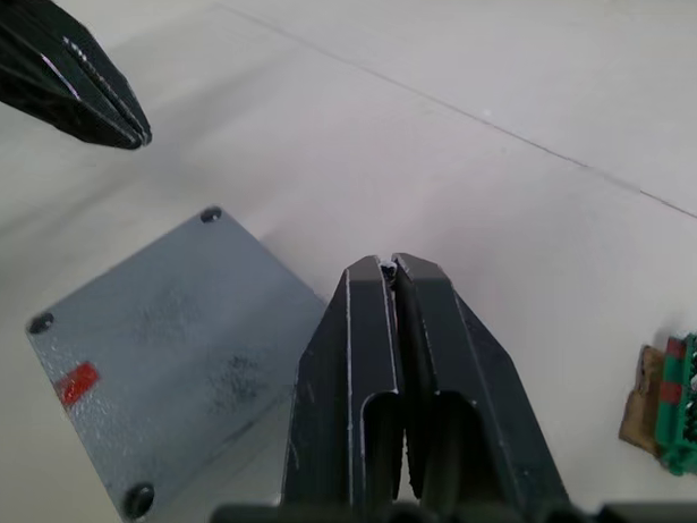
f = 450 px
Q: Camera distance of pixel [27, 243] (cm)?
A: That's 21.6 cm.
Q: how much behind pixel [116, 117] is pixel [282, 19]
Give it in cm.
A: Pixel [282, 19] is 22.0 cm farther back.
Q: in the picture how much farther away pixel [211, 106] is than pixel [87, 339]
Give it in cm.
A: My estimate is 16.3 cm.
Q: Is pixel [567, 235] set back farther from the camera than pixel [231, 224]?
A: yes
Q: What's the 3D distance pixel [282, 19] to pixel [87, 339] (cm)?
A: Estimated: 33.2 cm.
Q: what's the real distance pixel [116, 117] to pixel [231, 224]
Give it in cm.
A: It comes to 5.3 cm.
